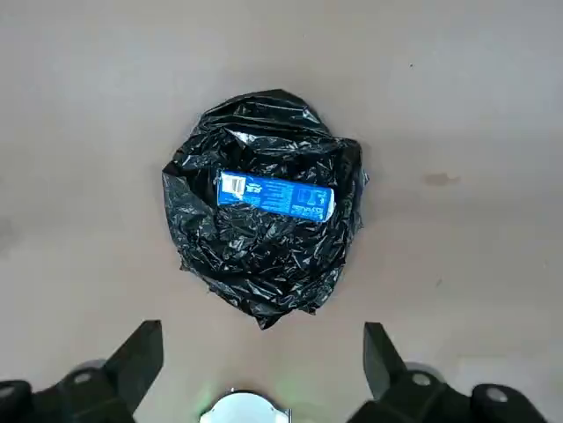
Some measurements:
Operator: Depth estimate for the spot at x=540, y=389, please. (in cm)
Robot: 73.6cm
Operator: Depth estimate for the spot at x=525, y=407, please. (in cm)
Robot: 8.5cm
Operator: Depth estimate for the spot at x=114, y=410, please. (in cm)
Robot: 7.7cm
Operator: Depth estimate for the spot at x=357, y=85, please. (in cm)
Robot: 54.3cm
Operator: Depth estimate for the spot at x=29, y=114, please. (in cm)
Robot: 54.9cm
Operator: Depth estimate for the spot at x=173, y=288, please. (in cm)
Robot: 65.0cm
